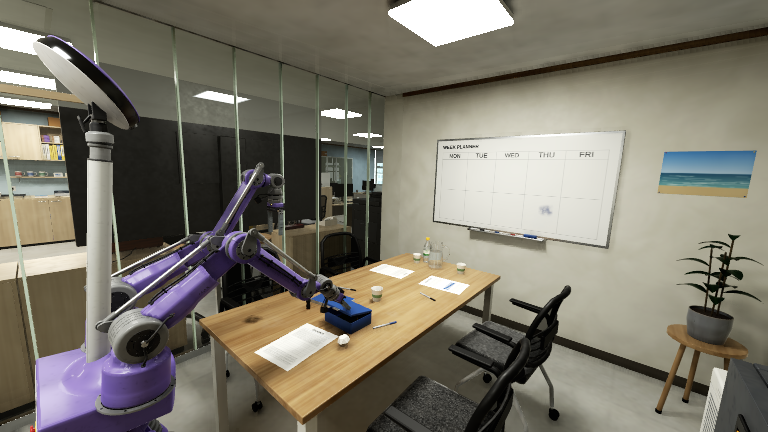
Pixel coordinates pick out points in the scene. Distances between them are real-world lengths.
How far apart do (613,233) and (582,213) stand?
10.17 inches

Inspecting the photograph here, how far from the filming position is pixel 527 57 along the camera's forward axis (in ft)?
7.606

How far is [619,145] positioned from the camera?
224.1cm

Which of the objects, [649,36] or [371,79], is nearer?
[649,36]

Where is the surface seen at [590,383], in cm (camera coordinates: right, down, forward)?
(152.2, 123.5, 216.7)

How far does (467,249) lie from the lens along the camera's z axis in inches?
123.75

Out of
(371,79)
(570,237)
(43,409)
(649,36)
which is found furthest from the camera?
(371,79)

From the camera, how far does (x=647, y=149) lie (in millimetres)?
2152

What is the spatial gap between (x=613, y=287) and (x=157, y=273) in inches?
117.43

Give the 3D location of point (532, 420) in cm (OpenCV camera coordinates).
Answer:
(92.1, 126.8, 182.3)

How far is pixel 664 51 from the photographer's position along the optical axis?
2.039 metres

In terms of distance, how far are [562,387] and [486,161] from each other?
1.961 metres

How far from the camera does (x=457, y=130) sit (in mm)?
3089

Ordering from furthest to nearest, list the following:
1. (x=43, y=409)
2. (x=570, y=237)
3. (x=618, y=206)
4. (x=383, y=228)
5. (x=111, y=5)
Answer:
(x=383, y=228)
(x=570, y=237)
(x=618, y=206)
(x=111, y=5)
(x=43, y=409)

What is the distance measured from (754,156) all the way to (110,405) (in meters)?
3.307

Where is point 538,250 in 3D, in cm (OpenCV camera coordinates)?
(141.5, 31.6, 269.2)

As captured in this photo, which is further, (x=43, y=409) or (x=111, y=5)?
(x=111, y=5)

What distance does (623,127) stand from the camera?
2.227 m

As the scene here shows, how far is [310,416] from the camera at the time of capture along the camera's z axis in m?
0.947

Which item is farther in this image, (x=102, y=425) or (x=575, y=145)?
(x=575, y=145)

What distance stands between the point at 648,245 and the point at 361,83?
9.576ft

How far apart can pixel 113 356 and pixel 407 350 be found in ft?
6.925

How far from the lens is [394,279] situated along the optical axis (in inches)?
83.93
